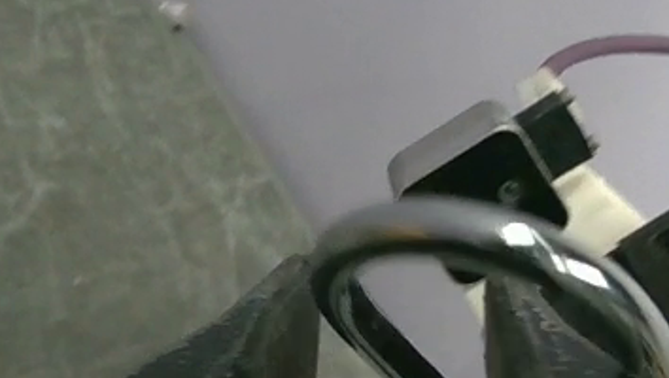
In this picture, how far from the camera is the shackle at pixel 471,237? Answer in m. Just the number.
0.141
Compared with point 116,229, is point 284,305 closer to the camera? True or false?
True.
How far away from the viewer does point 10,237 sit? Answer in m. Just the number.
0.555
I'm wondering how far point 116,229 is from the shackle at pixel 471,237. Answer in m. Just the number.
0.518
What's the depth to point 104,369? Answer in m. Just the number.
0.543
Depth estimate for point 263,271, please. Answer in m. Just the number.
0.715
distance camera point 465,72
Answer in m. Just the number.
0.753
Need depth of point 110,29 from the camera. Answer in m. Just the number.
0.771
